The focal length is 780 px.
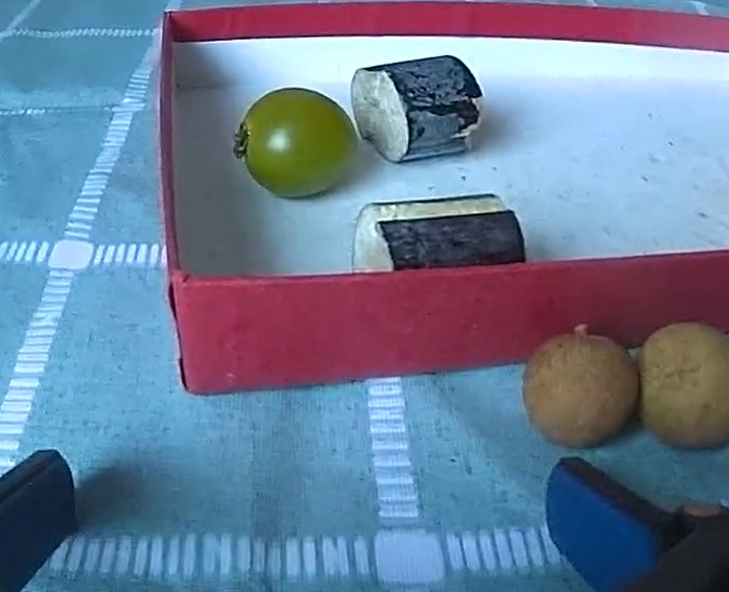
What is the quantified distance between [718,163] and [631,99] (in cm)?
5.4

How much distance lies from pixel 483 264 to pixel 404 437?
0.042 m

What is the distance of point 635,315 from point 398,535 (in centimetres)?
8.2

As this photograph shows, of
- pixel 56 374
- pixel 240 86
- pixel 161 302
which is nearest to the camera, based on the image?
pixel 56 374

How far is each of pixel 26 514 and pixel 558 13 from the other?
0.307 m

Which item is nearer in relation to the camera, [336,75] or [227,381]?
[227,381]

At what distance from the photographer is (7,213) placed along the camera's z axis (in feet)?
0.764

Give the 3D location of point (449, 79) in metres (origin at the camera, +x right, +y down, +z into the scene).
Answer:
(0.028, -0.070, 0.246)

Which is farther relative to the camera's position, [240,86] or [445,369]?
[240,86]

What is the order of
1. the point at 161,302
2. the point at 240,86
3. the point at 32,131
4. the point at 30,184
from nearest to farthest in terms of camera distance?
1. the point at 161,302
2. the point at 30,184
3. the point at 32,131
4. the point at 240,86

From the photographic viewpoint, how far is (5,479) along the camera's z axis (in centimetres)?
11.5

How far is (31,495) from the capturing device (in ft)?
0.385

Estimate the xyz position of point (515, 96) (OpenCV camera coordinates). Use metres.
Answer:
(0.063, -0.083, 0.313)

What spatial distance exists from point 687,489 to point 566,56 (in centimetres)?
23.2

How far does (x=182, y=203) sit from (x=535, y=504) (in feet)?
0.457

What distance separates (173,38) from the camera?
0.293m

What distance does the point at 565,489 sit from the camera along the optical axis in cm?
13.3

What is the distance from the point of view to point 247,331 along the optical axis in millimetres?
164

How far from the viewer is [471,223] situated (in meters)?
0.178

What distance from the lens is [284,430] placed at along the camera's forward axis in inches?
6.67

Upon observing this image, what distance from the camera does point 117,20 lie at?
39.1 cm

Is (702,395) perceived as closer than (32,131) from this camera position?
Yes

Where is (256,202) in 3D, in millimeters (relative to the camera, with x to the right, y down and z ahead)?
(-33, -29, 237)
